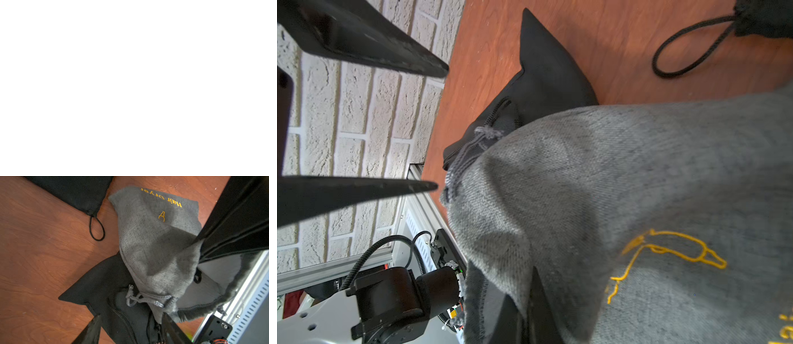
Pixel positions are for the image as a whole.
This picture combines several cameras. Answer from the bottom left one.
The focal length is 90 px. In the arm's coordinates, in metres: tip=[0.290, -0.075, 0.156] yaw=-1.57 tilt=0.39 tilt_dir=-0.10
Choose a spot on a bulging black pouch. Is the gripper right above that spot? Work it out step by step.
Bulging black pouch: pixel (102, 285)
Spot straight below the gripper: (130, 279)
Offset right in the image ≈ -0.065 m
Offset up in the image ≈ -0.009 m
Image right, in the arm's axes = (cos(yaw), sin(yaw)) = (cos(-1.57), sin(-1.57)) = (0.001, -1.000)
Image up, in the arm's axes = (-sin(yaw), cos(yaw)) = (1.000, 0.001)
Move = offset right × image right + offset up × image up = -0.065 × (0.001, -1.000) + (-0.009) × (1.000, 0.001) = (-0.009, 0.065) m
Target = tip + move = (0.290, -0.075) + (-0.009, 0.065) = (0.281, -0.010) m
Distance to move = √((-0.009)² + 0.065²) = 0.066 m
Lined up (within 0.02 m)? 0.066 ≥ 0.02, so no
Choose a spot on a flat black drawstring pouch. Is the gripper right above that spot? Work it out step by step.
Flat black drawstring pouch: pixel (75, 190)
Spot straight below the gripper: (130, 279)
Offset right in the image ≈ -0.116 m
Offset up in the image ≈ 0.186 m
Image right, in the arm's axes = (cos(yaw), sin(yaw)) = (cos(-1.57), sin(-1.57)) = (0.001, -1.000)
Image up, in the arm's axes = (-sin(yaw), cos(yaw)) = (1.000, 0.001)
Move = offset right × image right + offset up × image up = -0.116 × (0.001, -1.000) + 0.186 × (1.000, 0.001) = (0.186, 0.116) m
Target = tip + move = (0.290, -0.075) + (0.186, 0.116) = (0.476, 0.041) m
Distance to move = √(0.186² + 0.116²) = 0.219 m
Lined up (within 0.02 m)? 0.219 ≥ 0.02, so no
